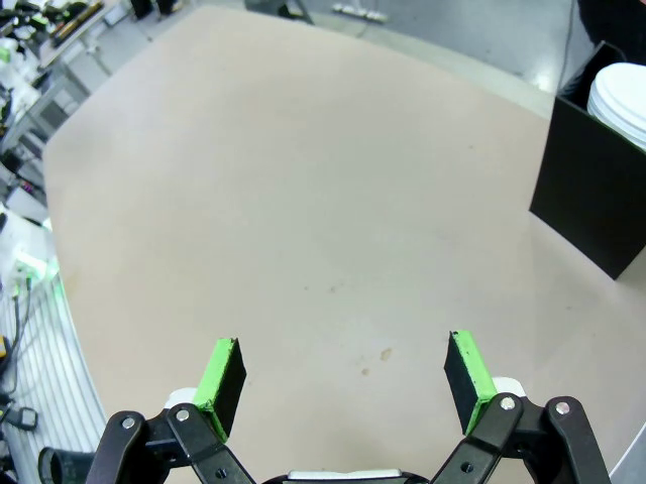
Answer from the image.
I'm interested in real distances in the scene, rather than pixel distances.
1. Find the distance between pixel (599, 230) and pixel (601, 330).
8.4 cm
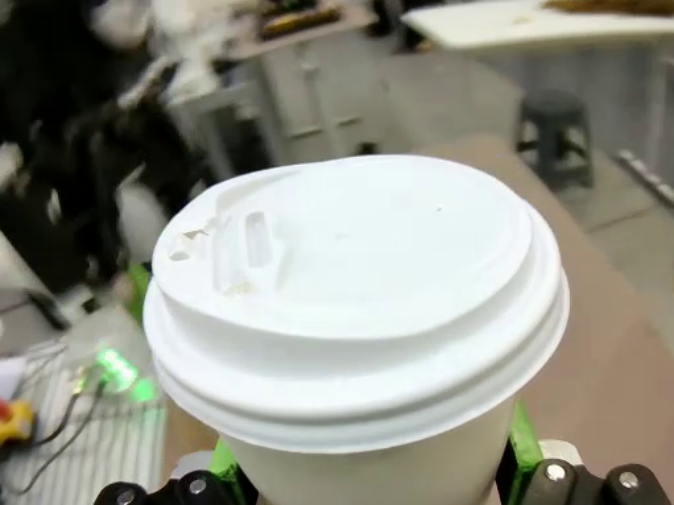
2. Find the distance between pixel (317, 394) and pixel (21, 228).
16.2 cm
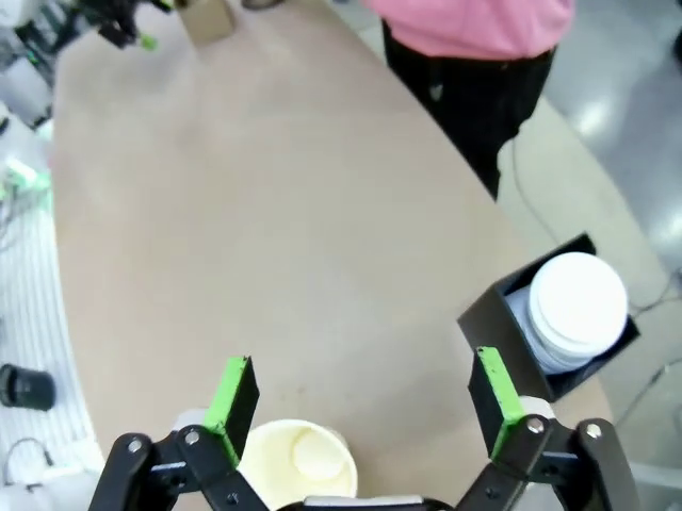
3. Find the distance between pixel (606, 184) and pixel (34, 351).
206.2 cm
